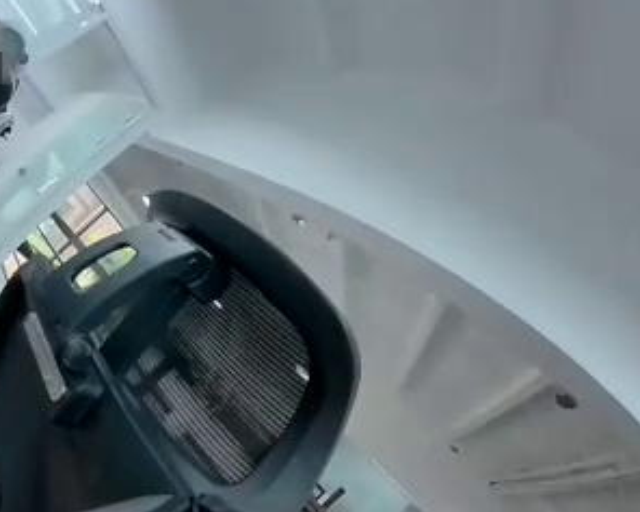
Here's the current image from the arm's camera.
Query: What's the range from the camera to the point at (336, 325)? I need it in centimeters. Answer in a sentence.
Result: Relative to the camera, the point at (336, 325) sits at a depth of 21.2 cm.
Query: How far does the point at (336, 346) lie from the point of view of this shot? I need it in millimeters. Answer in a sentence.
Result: Relative to the camera, the point at (336, 346) sits at a depth of 213 mm.
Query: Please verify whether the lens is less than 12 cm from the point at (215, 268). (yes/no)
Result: No
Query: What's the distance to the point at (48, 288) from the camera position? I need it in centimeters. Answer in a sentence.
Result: The distance from the camera to the point at (48, 288) is 16.6 cm.
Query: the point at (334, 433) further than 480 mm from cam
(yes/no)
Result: No
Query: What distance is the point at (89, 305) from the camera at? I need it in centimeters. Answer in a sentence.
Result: The z-distance from the camera to the point at (89, 305) is 15.7 cm.
